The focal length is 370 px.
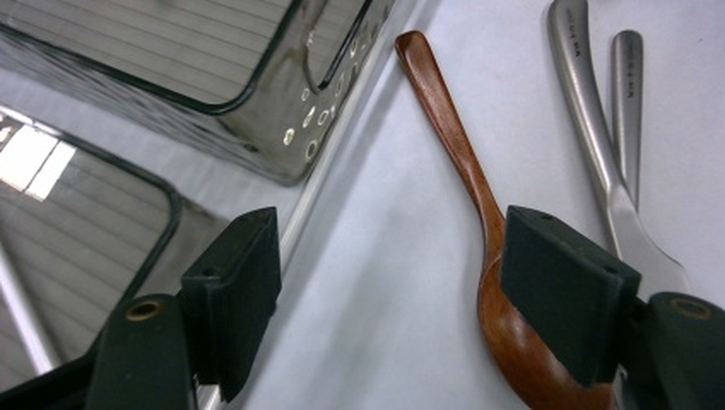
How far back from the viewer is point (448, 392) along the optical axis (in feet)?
0.489

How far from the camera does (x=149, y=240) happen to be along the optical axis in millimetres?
177

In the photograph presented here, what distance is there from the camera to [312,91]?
146 mm

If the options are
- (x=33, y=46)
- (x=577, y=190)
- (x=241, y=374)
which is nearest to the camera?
(x=241, y=374)

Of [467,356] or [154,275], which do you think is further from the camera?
[154,275]

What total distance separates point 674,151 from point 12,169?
32.6cm

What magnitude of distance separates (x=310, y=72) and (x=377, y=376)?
124 mm

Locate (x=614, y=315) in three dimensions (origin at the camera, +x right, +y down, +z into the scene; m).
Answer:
(0.046, 0.020, 0.067)

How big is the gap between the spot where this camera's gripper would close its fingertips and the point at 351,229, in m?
0.059

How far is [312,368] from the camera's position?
15.7 cm

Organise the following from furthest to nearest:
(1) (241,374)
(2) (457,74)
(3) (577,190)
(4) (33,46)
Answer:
(2) (457,74)
(3) (577,190)
(4) (33,46)
(1) (241,374)

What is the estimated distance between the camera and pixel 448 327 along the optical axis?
156 mm

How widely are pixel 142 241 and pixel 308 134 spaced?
0.097 m

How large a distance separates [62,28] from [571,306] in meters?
0.288

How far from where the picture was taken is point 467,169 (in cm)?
16.4

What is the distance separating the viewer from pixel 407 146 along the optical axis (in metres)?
0.178

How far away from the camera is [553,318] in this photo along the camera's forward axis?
0.264 feet

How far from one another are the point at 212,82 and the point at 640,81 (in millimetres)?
212

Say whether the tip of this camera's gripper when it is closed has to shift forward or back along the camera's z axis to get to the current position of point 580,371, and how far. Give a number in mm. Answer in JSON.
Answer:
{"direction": "back", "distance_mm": 40}

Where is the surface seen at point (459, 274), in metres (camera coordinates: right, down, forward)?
(0.042, 0.030, 0.161)

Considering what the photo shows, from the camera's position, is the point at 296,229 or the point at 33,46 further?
the point at 296,229

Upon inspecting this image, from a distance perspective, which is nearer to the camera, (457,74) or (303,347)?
(303,347)

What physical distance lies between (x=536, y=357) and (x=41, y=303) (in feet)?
0.717

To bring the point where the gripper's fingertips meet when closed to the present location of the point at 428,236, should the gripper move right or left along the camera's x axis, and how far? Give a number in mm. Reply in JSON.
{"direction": "right", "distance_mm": 20}

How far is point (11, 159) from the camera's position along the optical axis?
0.645ft

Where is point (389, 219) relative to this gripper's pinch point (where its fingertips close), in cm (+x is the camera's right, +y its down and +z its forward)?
(0.3, -0.1, 5.7)

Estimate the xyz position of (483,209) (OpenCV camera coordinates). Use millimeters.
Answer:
(52, 2, 158)
